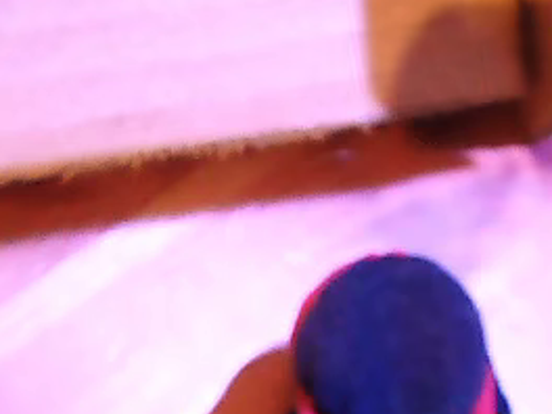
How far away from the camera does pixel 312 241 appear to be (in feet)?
0.539

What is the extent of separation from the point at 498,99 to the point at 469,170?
1.4cm

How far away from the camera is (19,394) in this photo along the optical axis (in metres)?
0.148

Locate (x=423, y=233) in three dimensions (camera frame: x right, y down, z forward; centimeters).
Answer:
(2.7, 0.5, 16.8)

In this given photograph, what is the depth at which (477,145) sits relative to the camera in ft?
0.580

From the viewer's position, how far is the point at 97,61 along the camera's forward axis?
6.00 inches

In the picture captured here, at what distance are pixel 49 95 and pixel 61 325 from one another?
3.6 centimetres

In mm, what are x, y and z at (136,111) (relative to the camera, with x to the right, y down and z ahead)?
(-22, -15, 154)

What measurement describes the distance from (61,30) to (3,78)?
0.46 inches

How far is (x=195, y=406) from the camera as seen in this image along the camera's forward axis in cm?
15.0

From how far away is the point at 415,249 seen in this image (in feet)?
0.546

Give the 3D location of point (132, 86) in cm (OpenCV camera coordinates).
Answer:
(-2.3, -1.9, 15.4)

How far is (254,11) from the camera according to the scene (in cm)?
15.7

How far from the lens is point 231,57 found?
157 mm

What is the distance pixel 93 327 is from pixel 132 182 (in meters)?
0.026

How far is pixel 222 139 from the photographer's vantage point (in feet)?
0.518
